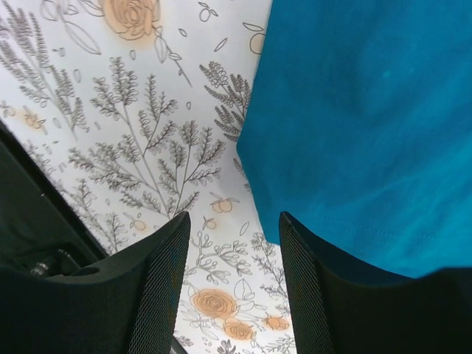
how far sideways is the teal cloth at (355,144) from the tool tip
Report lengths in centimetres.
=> right: 6.4 cm
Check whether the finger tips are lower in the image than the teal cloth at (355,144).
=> yes
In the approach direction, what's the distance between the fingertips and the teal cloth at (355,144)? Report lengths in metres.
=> about 0.032 m
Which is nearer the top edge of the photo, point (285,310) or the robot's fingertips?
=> the robot's fingertips
